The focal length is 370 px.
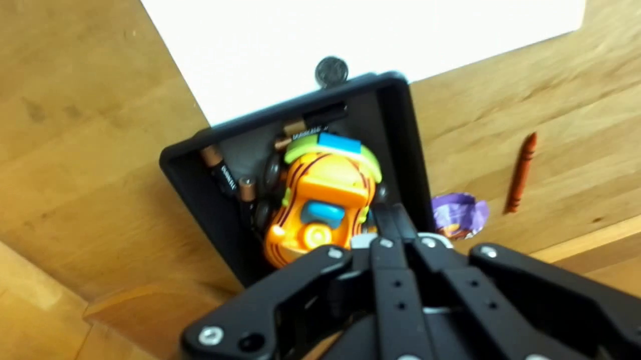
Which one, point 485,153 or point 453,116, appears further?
point 485,153

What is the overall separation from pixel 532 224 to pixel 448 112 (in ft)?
0.560

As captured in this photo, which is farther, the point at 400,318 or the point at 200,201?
the point at 200,201

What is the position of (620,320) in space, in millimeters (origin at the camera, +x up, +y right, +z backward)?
(-34, 73, -91)

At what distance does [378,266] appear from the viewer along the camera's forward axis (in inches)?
4.32

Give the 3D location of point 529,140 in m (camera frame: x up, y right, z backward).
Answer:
(0.036, 0.176, -0.314)

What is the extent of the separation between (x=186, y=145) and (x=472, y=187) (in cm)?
25.1

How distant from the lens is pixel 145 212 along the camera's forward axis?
326 millimetres

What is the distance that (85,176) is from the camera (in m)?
0.301

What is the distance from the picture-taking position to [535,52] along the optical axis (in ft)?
0.888

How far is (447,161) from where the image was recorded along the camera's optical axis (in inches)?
12.67

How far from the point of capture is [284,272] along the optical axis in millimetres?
111

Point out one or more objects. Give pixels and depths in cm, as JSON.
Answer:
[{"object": "black tray", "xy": [400, 129], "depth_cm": 25.9}]

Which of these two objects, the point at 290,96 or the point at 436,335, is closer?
the point at 436,335

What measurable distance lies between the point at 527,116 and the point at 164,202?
315 millimetres

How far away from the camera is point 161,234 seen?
339mm

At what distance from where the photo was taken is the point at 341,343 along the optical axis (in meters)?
0.086

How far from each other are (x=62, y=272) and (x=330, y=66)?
0.322m
